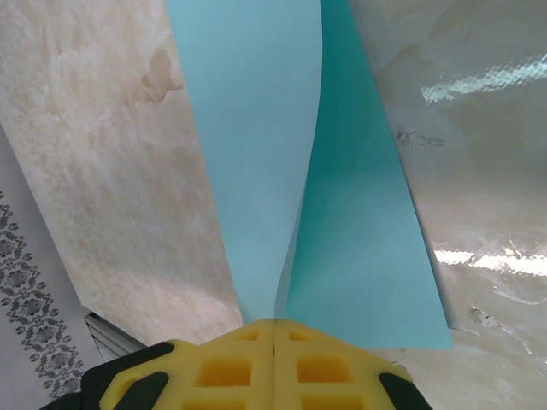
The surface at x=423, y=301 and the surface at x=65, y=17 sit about 32.0 cm from each other.
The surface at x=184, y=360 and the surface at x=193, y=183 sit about 16.7 cm from each other.
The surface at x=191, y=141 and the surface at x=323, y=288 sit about 11.8 cm from each other.
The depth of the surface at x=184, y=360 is 6.8 cm.
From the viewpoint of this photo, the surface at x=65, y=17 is 26.2 cm away.
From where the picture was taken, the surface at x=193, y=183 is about 22.4 cm away.
